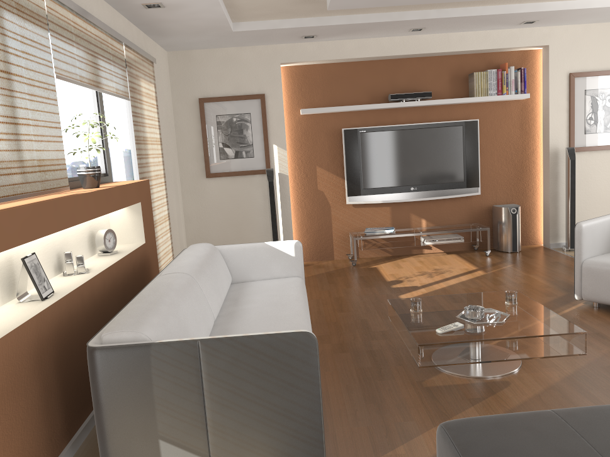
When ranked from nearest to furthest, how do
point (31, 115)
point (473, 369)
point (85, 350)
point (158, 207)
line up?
point (31, 115)
point (85, 350)
point (473, 369)
point (158, 207)

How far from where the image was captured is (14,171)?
248 cm

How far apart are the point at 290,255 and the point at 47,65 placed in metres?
2.15

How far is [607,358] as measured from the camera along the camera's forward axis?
131 inches

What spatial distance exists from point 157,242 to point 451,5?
11.5 feet

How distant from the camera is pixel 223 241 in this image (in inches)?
253

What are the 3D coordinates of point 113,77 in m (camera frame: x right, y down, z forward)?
(-1.39, -1.10, 4.05)

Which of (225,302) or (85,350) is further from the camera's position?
(225,302)

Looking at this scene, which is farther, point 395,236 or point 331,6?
point 395,236

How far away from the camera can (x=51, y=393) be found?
2.49 m

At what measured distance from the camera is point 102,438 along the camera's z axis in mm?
2200

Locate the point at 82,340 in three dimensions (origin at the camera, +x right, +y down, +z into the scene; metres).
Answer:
(-1.16, 0.58, 2.89)

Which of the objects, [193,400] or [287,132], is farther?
[287,132]

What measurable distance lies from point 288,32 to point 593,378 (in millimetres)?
4124

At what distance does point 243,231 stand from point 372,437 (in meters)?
4.06

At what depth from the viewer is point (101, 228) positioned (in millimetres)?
4032

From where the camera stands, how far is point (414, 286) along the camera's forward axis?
5.25 metres

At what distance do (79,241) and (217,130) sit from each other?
294cm

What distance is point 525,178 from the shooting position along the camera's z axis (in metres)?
6.69

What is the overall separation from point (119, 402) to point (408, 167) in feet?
16.3

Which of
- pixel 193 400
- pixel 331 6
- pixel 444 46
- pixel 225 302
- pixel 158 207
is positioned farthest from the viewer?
pixel 444 46

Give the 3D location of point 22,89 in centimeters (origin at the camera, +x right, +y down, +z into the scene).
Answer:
(-132, -65, 262)

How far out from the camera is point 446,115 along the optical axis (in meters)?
6.56
